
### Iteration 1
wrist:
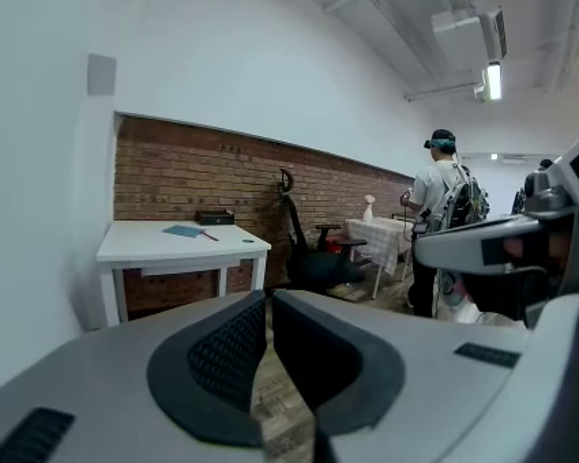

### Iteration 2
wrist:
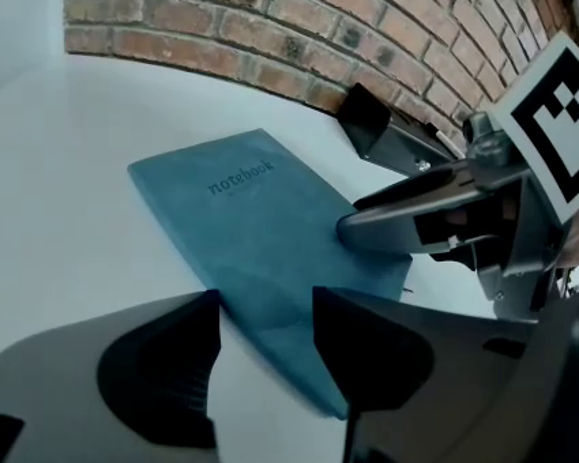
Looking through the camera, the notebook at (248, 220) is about 0.13 metres away.
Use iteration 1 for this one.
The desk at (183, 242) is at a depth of 0.92 metres.
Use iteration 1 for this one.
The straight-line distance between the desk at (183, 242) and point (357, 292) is 1.87 metres.
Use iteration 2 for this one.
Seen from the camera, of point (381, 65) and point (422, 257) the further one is point (381, 65).
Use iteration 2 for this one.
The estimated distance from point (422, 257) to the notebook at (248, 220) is 0.20 metres.
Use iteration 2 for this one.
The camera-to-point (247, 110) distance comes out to 0.24 metres.
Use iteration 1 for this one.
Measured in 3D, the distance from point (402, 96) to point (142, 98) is 3.80 metres.
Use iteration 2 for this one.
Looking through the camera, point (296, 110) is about 0.31 metres away.
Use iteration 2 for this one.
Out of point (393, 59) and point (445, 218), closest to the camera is point (445, 218).
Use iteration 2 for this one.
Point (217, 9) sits 0.18 metres from the camera.
